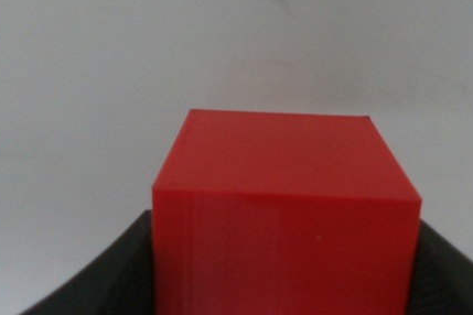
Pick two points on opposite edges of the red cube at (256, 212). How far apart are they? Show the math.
True size: about 5.1 cm
Opposite edges: (152, 212), (418, 212)
Apparent size = 418 - 152 = 266 px
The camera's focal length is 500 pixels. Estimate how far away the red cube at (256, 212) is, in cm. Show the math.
Distance from the camera = focal length * true size / apparent size = 500 * 5.1 / 266 = 9.6 cm
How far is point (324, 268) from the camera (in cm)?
9.7
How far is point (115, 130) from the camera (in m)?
0.182
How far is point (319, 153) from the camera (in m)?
0.114
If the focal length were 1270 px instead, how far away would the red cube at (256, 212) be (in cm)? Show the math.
Distance from the camera = focal length * true size / apparent size = 1270 * 5.1 / 266 = 24.3 cm
